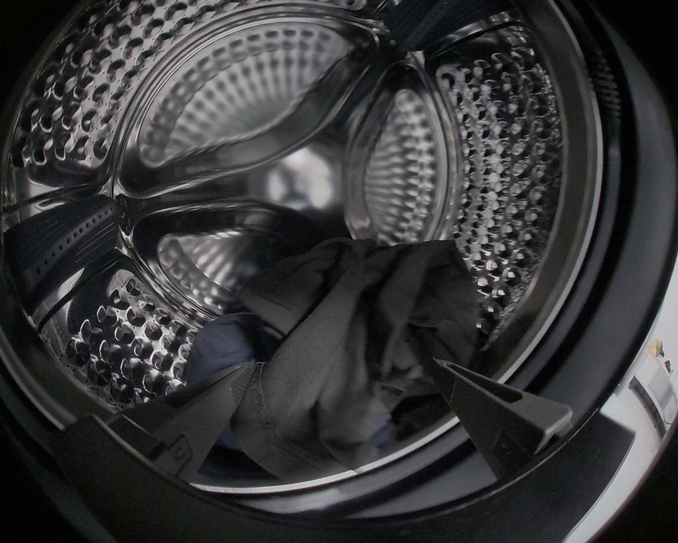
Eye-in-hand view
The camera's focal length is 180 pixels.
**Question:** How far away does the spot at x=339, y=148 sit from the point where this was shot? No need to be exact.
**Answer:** Close to 175 millimeters.

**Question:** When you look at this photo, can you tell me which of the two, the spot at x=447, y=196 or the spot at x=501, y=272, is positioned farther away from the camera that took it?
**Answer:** Farther: the spot at x=447, y=196

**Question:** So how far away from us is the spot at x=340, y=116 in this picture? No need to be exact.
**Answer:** I'd say 162 millimeters.

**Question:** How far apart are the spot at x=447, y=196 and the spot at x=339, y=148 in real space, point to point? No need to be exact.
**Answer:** That's roughly 219 millimeters.

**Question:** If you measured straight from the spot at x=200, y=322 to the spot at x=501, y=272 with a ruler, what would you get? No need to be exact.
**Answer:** Estimated: 446 millimeters.

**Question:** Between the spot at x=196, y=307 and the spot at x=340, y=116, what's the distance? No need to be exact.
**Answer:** Somewhere around 319 millimeters.

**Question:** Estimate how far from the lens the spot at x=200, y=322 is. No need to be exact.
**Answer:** 232 millimeters, roughly.

